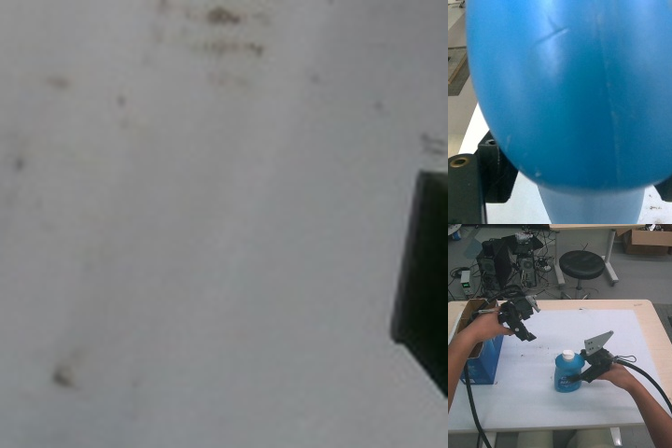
Input: Give me the direct distance from point (170,1) to point (12,127). I need it in centimetres. A rough figure will do. Don't use digits.
Output: seven centimetres
Input: How distant is point (5,267) from point (66,77) (centimetres)? A rough figure will do. Don't use digits.
Output: seven centimetres
Input: Is point (145,356) less than 60 centimetres away from where the picture was taken?
Output: yes
Input: How far would I have to move to get from point (145,356) to point (8,123) in a straight line (centimetres)? A rough figure will do. Don't use digits.
Output: nine centimetres
